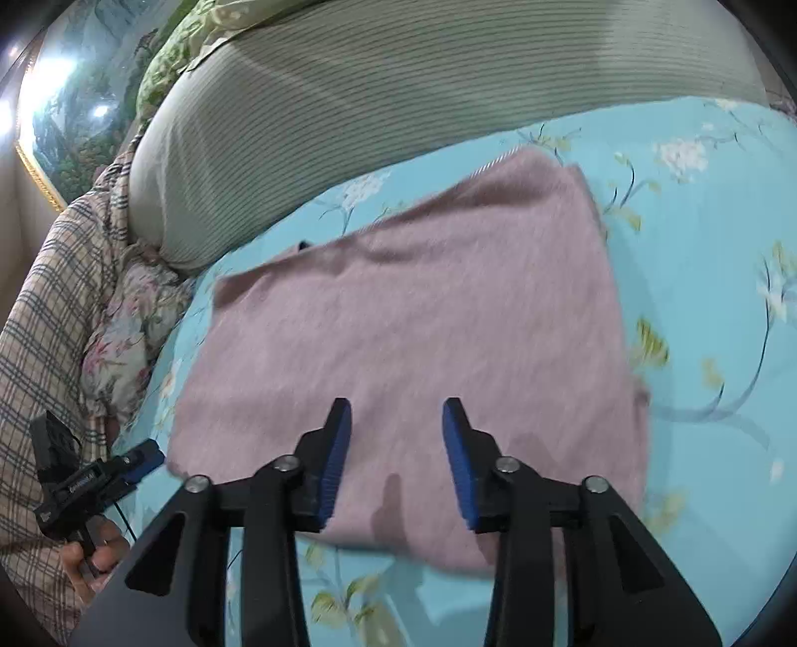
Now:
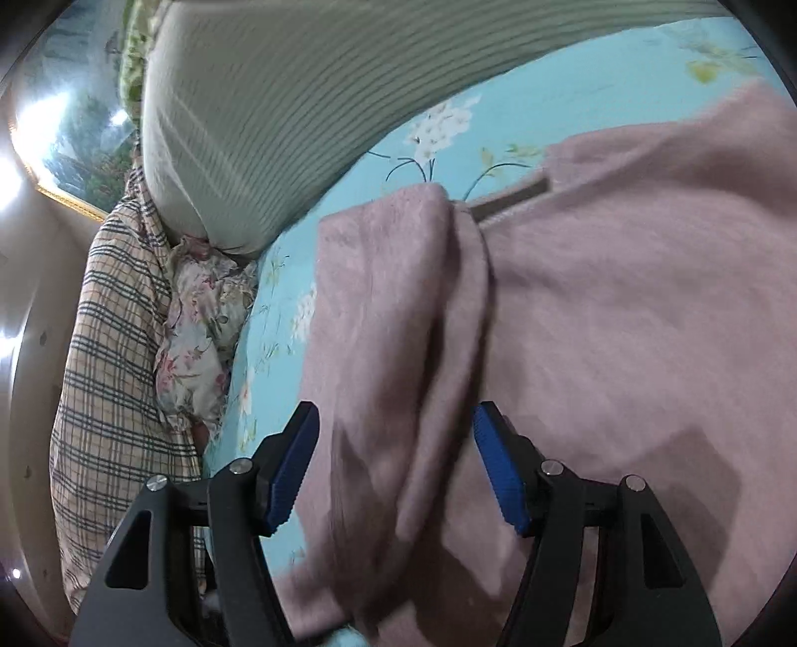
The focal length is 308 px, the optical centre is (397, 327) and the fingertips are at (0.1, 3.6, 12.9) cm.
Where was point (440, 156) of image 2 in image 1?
[357, 206]
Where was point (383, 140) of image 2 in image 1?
[324, 193]
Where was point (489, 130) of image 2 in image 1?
[389, 193]
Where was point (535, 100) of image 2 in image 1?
[420, 177]
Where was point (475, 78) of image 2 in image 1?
[393, 161]
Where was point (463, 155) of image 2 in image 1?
[371, 206]
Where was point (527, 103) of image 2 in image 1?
[415, 179]
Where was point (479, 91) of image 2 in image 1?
[391, 170]
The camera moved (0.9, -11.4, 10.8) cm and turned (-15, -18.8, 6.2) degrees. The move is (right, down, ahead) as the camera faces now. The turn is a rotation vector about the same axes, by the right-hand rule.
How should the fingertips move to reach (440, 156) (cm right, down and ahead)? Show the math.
Same point in image 1: (357, 206)
Lens distortion: too large to triangulate
Depth by eye ≈ 20.7 cm
Right of the camera ≈ 3.3 cm
Down from the camera ≈ -13.1 cm
From the fingertips = (right, down, depth) - fingertips = (3.3, -13.1, 20.7) - (0.1, 3.6, 12.9) = (3.2, -16.7, 7.8) cm
If I closed now, would that point be between the fingertips? no
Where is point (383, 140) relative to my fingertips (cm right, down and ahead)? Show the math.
Same point in image 1: (324, 193)
Lens distortion: too large to triangulate
Depth by eye ≈ 26.3 cm
Right of the camera ≈ -1.4 cm
Down from the camera ≈ -18.5 cm
From the fingertips = (right, down, depth) - fingertips = (-1.4, -18.5, 26.3) - (0.1, 3.6, 12.9) = (-1.5, -22.1, 13.4) cm
If I closed now, would that point be between the fingertips? no
